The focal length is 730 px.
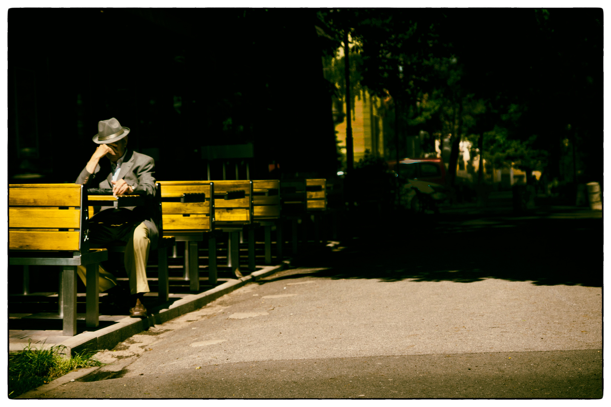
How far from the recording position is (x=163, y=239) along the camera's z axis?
21.7ft

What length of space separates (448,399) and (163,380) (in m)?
1.77

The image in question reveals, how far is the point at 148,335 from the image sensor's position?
599 cm

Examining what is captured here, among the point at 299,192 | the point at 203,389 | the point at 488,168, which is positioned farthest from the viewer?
the point at 488,168

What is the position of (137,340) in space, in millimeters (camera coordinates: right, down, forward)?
(-1343, 1090, 5805)

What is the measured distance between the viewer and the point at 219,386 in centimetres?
429

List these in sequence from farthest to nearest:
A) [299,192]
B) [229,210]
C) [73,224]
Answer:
[299,192]
[229,210]
[73,224]

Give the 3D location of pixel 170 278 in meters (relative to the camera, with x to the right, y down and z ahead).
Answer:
(-1.62, 0.90, 8.73)

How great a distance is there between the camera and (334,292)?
7918 millimetres

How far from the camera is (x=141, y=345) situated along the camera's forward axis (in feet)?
18.5

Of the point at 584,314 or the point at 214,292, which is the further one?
the point at 214,292

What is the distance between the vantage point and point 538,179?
54.2m

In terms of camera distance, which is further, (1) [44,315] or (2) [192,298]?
(2) [192,298]

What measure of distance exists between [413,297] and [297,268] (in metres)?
3.26

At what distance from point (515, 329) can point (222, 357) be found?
2.34m

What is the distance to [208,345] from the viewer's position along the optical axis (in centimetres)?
553

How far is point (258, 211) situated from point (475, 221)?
11.5m

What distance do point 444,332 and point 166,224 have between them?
332 cm

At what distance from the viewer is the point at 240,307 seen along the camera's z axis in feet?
23.7

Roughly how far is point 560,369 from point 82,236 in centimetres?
338

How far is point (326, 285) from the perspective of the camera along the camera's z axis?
8.50m

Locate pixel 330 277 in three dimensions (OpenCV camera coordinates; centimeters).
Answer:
(31, 94, 921)
